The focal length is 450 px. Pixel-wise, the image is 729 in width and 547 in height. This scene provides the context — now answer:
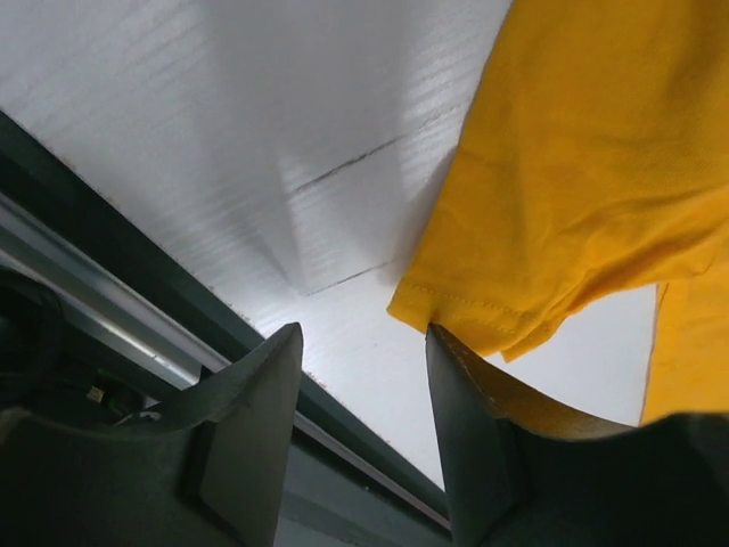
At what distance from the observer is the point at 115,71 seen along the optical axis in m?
0.101

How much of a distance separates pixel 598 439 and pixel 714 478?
12 millimetres

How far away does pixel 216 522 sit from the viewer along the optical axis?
71 millimetres

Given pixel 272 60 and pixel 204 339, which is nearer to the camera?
pixel 272 60

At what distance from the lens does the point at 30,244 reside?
0.430ft

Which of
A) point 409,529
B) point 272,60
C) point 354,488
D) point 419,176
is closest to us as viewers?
point 272,60

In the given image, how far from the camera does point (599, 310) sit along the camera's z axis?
0.609 ft

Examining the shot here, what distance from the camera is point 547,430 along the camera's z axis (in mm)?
62

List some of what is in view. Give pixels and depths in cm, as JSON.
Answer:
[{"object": "dark metal rail", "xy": [127, 309], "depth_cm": 15.6}, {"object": "sleeve hem", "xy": [478, 305], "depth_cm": 16.4}]

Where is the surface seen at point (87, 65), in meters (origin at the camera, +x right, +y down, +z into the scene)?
(-0.060, -0.050, 0.100)

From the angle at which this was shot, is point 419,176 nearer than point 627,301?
Yes

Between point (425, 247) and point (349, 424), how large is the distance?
0.427ft

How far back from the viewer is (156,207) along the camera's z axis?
0.129 m

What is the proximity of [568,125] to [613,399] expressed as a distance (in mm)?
188

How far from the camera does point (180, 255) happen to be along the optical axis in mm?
142

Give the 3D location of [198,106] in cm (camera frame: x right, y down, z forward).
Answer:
(-3.9, -4.4, 10.9)

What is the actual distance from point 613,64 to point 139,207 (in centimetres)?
13.3

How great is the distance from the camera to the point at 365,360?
0.641ft
